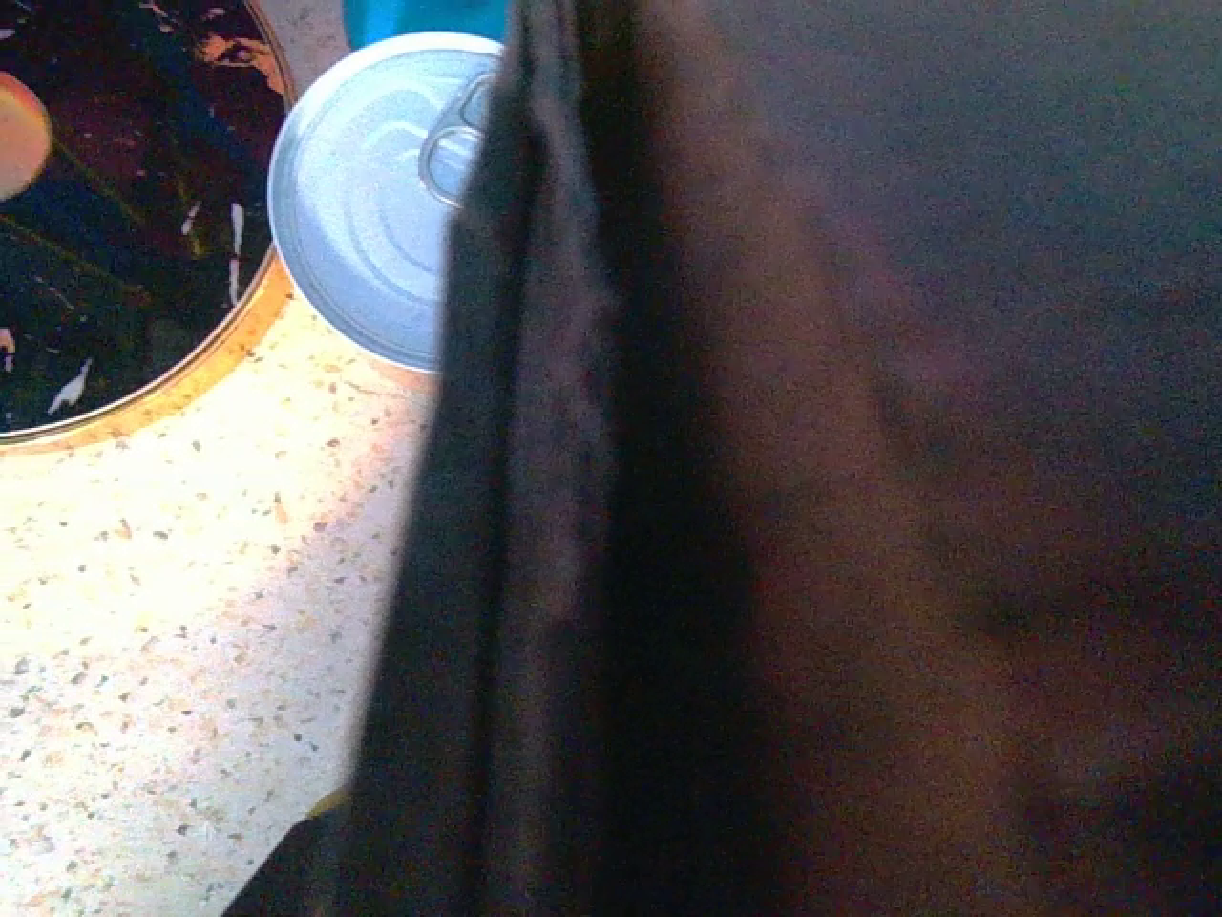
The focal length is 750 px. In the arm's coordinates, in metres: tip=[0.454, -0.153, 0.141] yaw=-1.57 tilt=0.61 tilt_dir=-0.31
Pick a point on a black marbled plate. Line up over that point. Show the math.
Black marbled plate: pixel (159, 90)
Spot straight below the gripper: (533, 619)
Gap right in the image ~ -0.100 m
Gap up in the image ~ 0.138 m
Image right, in the arm's axes = (cos(yaw), sin(yaw)) = (cos(-1.57), sin(-1.57)) = (0.001, -1.000)
Image up, in the arm's axes = (-sin(yaw), cos(yaw)) = (1.000, 0.001)
Move = gap right * image right + gap up * image up = -0.100 * (0.001, -1.000) + 0.138 * (1.000, 0.001) = (0.138, 0.100) m
New position = tip + move = (0.454, -0.153) + (0.138, 0.100) = (0.592, -0.053) m
Length of the move = sqrt(0.138**2 + 0.100**2) = 0.170 m
Lined up already (within 0.02 m)? 0.170 >= 0.02, so no
